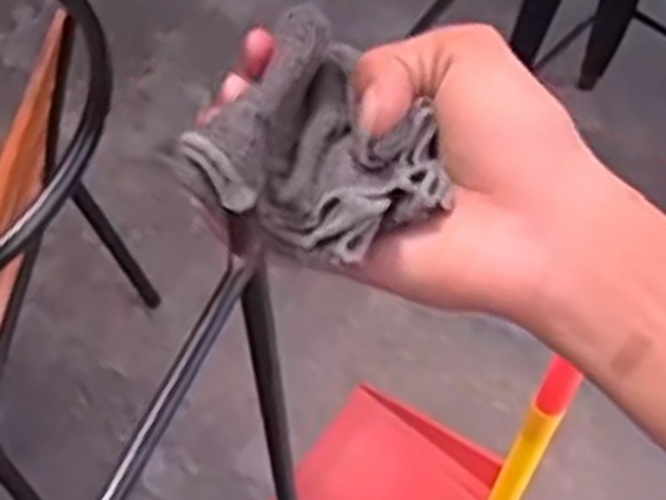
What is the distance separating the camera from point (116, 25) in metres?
2.032

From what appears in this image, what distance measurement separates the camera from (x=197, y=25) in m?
2.102

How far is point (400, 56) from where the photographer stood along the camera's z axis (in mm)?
376

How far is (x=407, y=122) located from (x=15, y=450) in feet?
4.569

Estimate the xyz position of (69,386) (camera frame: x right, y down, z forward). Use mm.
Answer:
(-394, 203, 1681)

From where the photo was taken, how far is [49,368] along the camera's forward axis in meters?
1.691

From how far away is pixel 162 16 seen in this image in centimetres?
208.6

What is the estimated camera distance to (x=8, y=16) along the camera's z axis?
2.091 m

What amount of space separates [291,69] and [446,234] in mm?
77

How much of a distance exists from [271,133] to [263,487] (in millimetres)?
1284

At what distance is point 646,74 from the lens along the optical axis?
6.299 feet

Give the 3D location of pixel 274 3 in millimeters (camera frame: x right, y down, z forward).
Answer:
(-115, -479, 2176)

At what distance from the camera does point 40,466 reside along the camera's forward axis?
5.367 ft

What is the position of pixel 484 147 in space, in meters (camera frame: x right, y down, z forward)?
(0.049, -0.033, 0.365)

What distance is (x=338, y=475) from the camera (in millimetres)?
1570

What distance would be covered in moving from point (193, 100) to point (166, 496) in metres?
0.764

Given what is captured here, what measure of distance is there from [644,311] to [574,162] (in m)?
0.052

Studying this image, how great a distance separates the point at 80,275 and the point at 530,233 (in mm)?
1471
